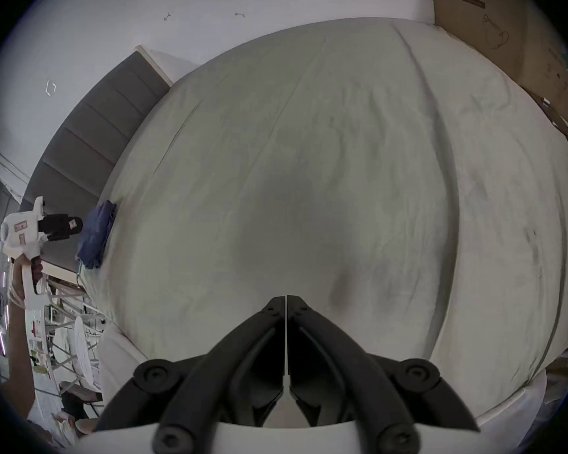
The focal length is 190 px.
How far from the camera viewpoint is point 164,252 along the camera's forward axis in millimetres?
227

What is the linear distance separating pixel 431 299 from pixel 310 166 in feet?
0.562

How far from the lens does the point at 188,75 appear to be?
70.0 cm

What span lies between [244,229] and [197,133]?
0.258 m

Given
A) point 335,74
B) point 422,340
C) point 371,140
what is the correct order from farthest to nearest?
point 335,74 > point 371,140 > point 422,340

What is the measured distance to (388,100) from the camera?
18.9cm

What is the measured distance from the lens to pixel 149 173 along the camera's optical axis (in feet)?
1.111

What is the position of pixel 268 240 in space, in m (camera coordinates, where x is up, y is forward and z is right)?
(-0.013, 0.177, -0.015)

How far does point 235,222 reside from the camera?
0.199m

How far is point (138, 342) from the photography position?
0.191m

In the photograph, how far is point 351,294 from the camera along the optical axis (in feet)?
0.444

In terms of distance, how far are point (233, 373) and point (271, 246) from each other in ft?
0.435

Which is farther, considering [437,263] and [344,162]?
[344,162]

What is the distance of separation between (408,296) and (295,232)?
11.3cm

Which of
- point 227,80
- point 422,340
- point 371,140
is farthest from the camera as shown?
point 227,80

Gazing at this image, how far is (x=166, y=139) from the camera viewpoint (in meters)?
0.375

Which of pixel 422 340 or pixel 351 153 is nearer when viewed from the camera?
pixel 422 340

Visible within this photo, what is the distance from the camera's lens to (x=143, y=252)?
248 millimetres

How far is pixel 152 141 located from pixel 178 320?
50.3 centimetres

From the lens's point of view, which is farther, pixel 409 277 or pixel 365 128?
pixel 365 128

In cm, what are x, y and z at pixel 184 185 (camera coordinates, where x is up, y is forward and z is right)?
(6.5, 26.2, -15.7)

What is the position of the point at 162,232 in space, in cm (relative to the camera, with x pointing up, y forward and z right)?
(-1.0, 24.3, -18.3)

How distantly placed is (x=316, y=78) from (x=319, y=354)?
37.0cm
